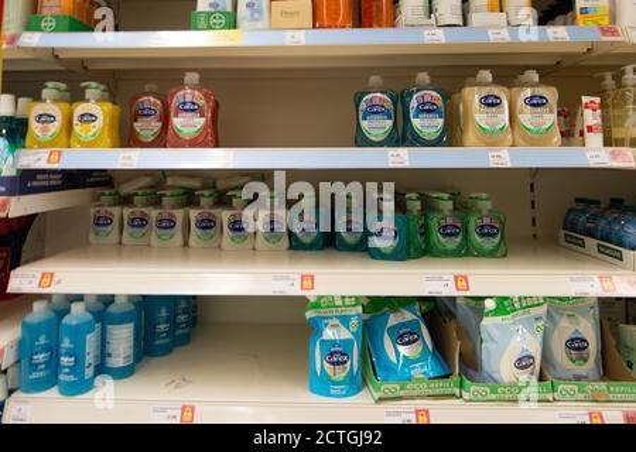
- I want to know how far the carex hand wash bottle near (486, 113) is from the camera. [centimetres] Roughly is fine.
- 115 cm
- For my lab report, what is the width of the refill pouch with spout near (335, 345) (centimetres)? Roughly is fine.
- 10 cm
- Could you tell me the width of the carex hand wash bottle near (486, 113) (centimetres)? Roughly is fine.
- 9 cm
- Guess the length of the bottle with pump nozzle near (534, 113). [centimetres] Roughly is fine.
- 15 cm
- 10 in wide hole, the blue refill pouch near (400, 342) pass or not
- Yes
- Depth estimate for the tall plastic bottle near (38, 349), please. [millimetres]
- 1100 mm
